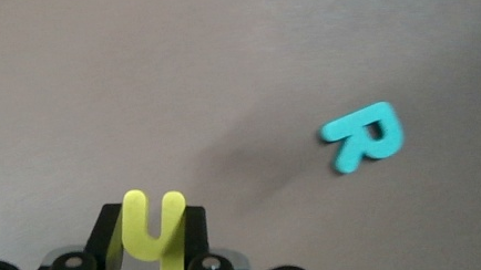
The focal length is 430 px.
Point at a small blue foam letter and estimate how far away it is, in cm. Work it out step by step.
Pixel: (349, 128)
Endpoints: (341, 146), (399, 122)
Size in pixels = √((399 − 341)² + (146 − 122)²) = 63 px
Actual size ≈ 3.0 cm
Distance = focal length × actual size / size in pixels = 430 × 3.0 / 63 = 20.5 cm
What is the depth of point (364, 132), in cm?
20.5
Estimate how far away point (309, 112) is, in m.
0.213
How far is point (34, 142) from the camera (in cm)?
22.7
